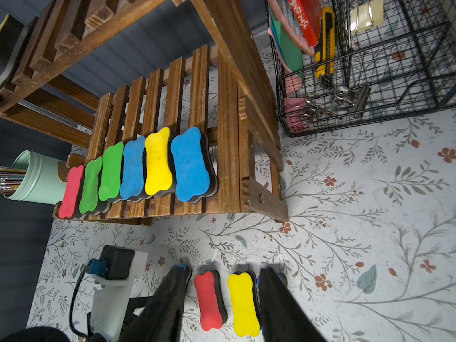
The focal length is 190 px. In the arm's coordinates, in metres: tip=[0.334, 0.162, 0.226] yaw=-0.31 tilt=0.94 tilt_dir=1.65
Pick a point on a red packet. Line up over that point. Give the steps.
Red packet: at (303, 18)
Spot straight below the gripper: (294, 260)
Offset right in the picture ≈ 0.068 m
Offset up in the picture ≈ 0.314 m
Picture right, in the arm's axes = (cos(yaw), sin(yaw)) = (cos(-0.31), sin(-0.31)) = (0.952, -0.305)
Picture up, in the arm's axes = (-sin(yaw), cos(yaw)) = (0.305, 0.952)
Move = offset right * picture right + offset up * picture up = 0.068 * (0.952, -0.305) + 0.314 * (0.305, 0.952) = (0.161, 0.278) m
New position = tip + move = (0.334, 0.162) + (0.161, 0.278) = (0.495, 0.440) m
Length of the move = sqrt(0.161^2 + 0.278^2) = 0.321 m
Lined up to begin with (within 0.02 m)? 0.321 >= 0.02, so no
